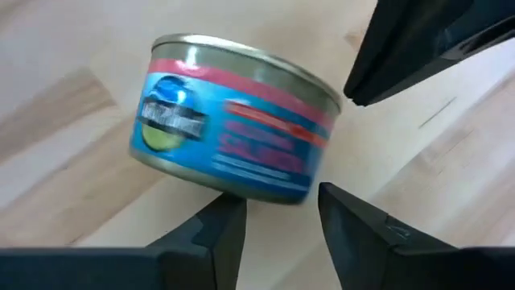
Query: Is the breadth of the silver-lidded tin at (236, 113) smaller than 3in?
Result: Yes
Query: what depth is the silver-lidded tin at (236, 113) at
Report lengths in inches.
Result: Approximately 3.1in
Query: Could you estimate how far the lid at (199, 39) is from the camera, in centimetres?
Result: Approximately 7.9cm
